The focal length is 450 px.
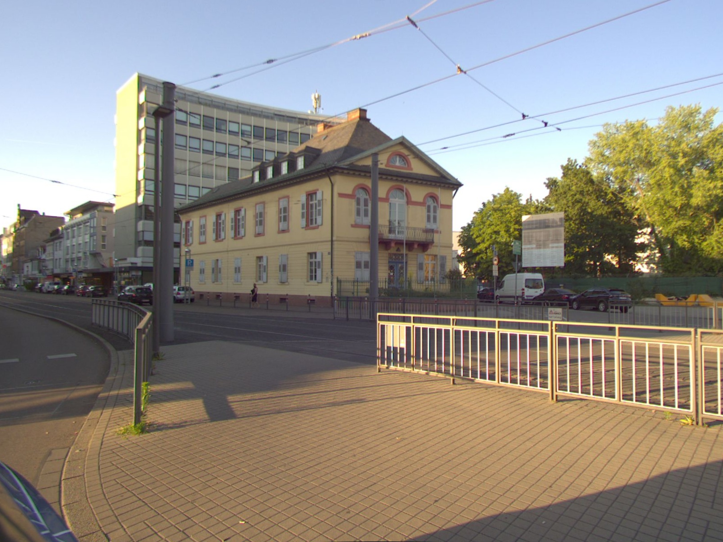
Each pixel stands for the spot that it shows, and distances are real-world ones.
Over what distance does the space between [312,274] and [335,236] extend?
4012mm

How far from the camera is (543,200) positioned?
59868mm

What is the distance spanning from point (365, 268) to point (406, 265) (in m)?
3.27

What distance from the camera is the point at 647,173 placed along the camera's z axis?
47.6 m

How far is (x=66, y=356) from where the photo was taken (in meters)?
10.2

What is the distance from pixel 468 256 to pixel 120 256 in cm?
5405

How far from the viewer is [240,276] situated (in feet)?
127

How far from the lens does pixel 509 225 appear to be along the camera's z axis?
72349 millimetres

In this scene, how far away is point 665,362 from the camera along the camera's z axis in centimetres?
831

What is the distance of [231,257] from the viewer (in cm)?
3991

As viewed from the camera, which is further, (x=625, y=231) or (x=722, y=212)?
(x=722, y=212)

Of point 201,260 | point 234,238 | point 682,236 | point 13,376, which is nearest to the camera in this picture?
point 13,376

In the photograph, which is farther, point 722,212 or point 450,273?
point 722,212

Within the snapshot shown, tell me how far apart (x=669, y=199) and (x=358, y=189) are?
35.8 m

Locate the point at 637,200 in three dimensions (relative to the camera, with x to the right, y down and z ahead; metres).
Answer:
(34.40, -8.49, 54.62)

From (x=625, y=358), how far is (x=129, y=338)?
11.8m

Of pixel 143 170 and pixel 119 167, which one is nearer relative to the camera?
pixel 143 170

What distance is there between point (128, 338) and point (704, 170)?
63965 millimetres

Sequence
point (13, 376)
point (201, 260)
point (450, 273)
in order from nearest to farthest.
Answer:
point (13, 376) < point (450, 273) < point (201, 260)

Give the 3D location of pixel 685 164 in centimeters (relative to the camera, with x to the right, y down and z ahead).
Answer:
(3269, -1043, 4402)

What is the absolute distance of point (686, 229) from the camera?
49754 mm

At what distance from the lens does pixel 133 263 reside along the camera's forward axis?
56044mm

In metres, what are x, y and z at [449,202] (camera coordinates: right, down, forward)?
(6.59, -4.97, 33.42)
